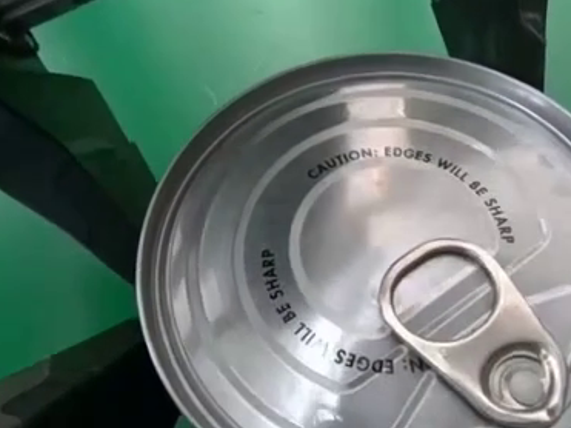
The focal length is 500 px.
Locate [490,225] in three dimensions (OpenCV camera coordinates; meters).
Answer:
(0.037, 0.002, 0.085)

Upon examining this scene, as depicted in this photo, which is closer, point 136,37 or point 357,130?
point 357,130

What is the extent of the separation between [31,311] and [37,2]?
0.270 feet

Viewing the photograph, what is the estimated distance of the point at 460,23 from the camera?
0.338 ft

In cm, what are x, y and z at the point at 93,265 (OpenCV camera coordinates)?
(-5.2, 1.4, 14.4)

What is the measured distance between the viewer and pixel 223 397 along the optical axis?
7.9 centimetres

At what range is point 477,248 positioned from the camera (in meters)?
0.082

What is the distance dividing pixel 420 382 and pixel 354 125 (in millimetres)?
50

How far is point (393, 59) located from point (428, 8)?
0.332 feet

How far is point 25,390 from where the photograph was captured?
68 mm

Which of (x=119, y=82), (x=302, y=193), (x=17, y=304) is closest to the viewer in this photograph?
(x=302, y=193)

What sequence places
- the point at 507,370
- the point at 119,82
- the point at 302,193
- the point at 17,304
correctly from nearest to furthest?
the point at 507,370 < the point at 302,193 < the point at 17,304 < the point at 119,82

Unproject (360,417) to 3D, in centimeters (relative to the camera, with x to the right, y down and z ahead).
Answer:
(1.2, 3.2, 7.6)

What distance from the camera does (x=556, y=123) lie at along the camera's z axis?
0.088m

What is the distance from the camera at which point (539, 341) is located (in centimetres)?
7.4

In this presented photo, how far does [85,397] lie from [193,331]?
1.9cm

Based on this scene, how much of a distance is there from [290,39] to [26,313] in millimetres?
126

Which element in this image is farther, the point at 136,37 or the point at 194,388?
the point at 136,37

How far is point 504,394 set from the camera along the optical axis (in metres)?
0.072

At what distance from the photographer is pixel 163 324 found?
8.4 cm

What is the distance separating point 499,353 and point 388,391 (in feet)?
0.061

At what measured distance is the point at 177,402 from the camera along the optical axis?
0.078 m

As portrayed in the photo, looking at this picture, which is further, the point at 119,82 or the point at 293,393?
the point at 119,82
